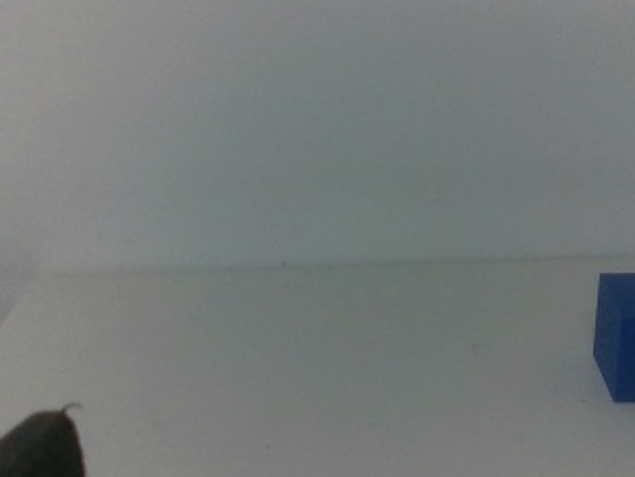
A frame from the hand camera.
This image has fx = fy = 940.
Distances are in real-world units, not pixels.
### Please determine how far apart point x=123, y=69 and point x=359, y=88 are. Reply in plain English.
A string stretched from point x=123, y=69 to point x=359, y=88 would measure 15.0 cm.

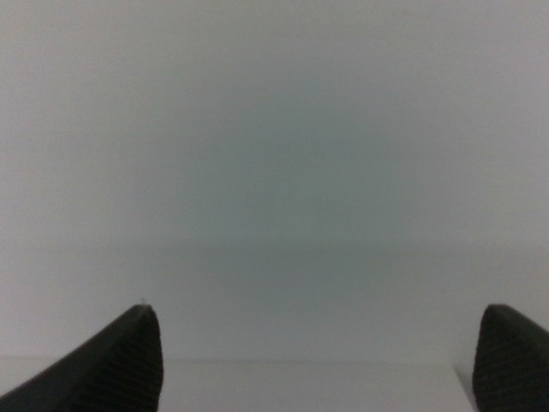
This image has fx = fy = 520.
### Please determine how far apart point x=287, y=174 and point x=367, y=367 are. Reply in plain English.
A string stretched from point x=287, y=174 to point x=367, y=367 would measure 28.1 cm.

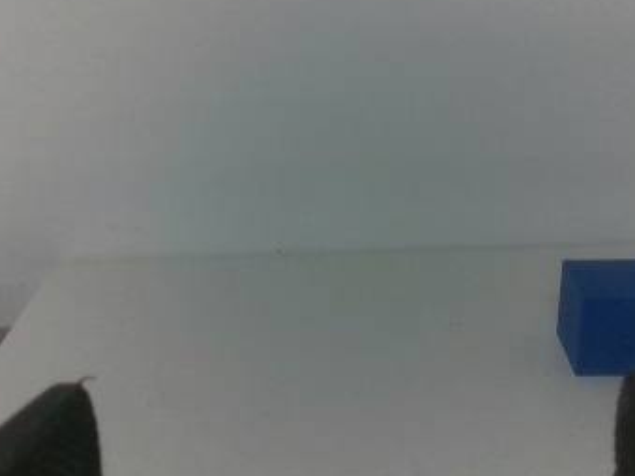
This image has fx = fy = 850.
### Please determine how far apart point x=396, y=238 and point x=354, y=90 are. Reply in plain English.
A string stretched from point x=396, y=238 to point x=354, y=90 would measure 12.0 cm.

